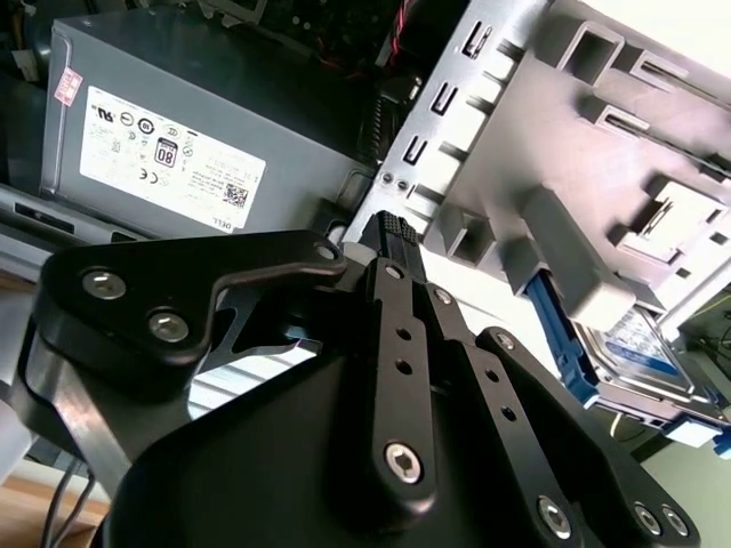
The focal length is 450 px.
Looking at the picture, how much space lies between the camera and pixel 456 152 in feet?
1.16

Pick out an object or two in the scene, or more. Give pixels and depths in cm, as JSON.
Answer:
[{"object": "disk", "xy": [640, 337], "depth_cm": 33.0}]

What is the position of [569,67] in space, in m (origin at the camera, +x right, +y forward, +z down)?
(0.142, 0.311, -0.142)

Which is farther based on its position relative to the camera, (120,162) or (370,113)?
(370,113)

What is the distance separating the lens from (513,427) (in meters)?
0.08

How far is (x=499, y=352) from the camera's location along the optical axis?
115mm

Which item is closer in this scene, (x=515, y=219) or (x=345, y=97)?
(x=345, y=97)

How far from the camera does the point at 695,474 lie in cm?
161.8

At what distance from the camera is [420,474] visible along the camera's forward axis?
6.4 centimetres

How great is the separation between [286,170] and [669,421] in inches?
11.15

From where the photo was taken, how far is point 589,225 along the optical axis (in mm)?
376

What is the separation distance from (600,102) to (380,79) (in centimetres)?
15.3

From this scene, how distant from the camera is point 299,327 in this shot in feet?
0.36

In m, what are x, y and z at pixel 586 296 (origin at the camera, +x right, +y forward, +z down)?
(0.123, 0.249, 0.014)

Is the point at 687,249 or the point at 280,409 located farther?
the point at 687,249

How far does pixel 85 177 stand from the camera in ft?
0.68

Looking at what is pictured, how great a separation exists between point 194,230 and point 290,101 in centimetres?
7.9

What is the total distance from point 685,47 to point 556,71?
86 millimetres
